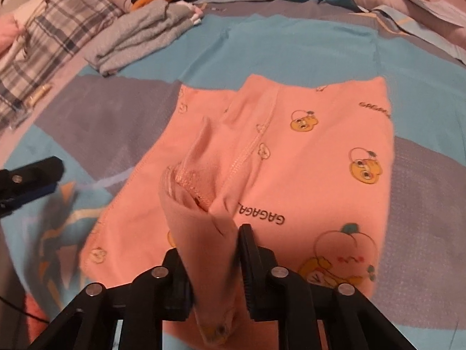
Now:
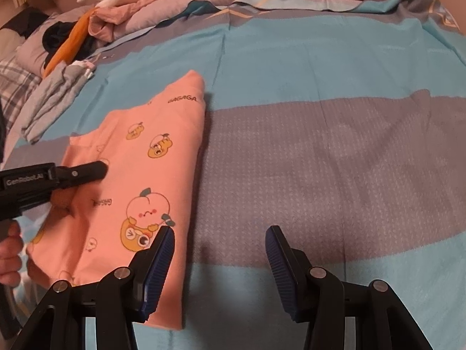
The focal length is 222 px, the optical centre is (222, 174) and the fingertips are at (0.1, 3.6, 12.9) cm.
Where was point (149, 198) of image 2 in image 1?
[355, 239]
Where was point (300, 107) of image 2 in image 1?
[455, 166]
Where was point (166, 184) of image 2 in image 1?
[377, 225]
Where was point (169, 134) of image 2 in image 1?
[376, 155]
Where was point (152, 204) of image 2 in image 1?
[359, 249]
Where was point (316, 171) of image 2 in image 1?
[461, 242]
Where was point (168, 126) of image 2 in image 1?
[370, 141]
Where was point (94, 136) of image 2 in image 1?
[226, 99]
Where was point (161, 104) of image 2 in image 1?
[344, 101]
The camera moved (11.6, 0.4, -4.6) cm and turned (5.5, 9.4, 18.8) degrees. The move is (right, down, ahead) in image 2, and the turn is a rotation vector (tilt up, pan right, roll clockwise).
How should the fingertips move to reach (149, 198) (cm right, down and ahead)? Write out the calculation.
Match in image 1: (355, 239)
Lens distortion: too large to triangulate
Depth ≈ 16.2 cm
Right of the camera ≈ -5.6 cm
Down from the camera ≈ 1.8 cm
Offset = (right, down, depth) − fingertips = (-5.6, 1.8, 16.2) − (0.1, 3.6, 12.9) = (-5.7, -1.8, 3.3) cm
Between the fingers? no
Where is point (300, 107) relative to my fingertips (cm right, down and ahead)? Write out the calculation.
Match in image 1: (455, 166)
Lens distortion: too large to triangulate
Depth ≈ 21.2 cm
Right of the camera ≈ 8.1 cm
Down from the camera ≈ -7.0 cm
Offset = (right, down, depth) − fingertips = (8.1, -7.0, 21.2) − (0.1, 3.6, 12.9) = (8.0, -10.6, 8.3) cm
Between the fingers? no
